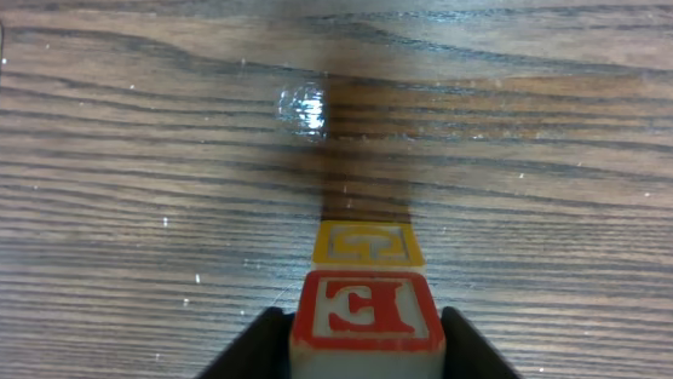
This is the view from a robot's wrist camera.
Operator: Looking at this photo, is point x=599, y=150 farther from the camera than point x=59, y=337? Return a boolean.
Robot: False
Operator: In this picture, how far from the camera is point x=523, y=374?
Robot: The camera is 14.3 centimetres from point x=523, y=374.
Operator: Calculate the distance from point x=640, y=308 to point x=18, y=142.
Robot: About 21.4 centimetres apart.
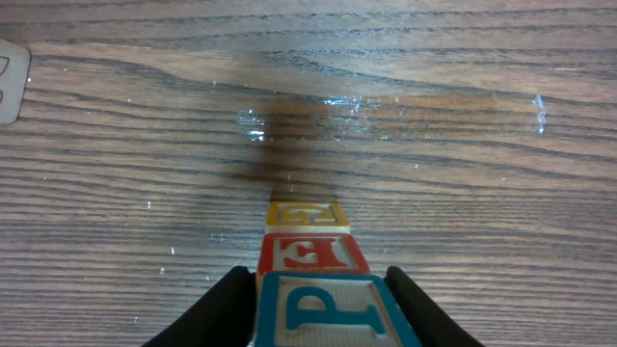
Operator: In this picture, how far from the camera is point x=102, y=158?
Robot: The camera is 12.8 centimetres from point x=102, y=158.
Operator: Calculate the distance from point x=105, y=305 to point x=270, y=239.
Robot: About 9.7 centimetres apart.
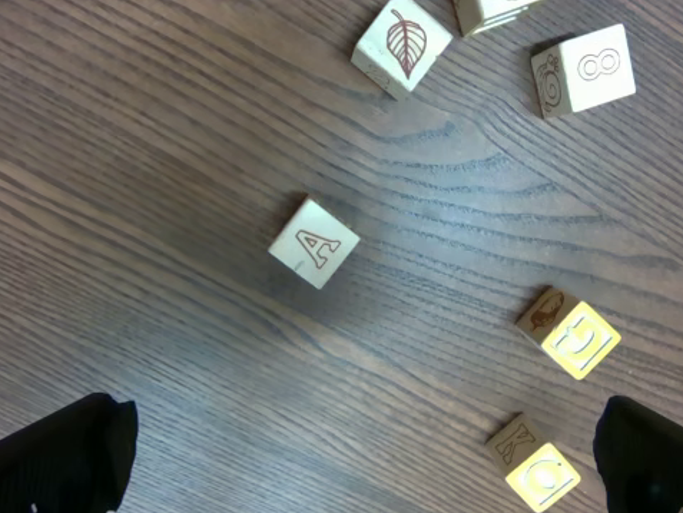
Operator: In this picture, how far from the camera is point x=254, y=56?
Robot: The camera is 22.0 centimetres from point x=254, y=56.
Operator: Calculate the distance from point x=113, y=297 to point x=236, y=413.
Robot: About 8.8 centimetres apart.
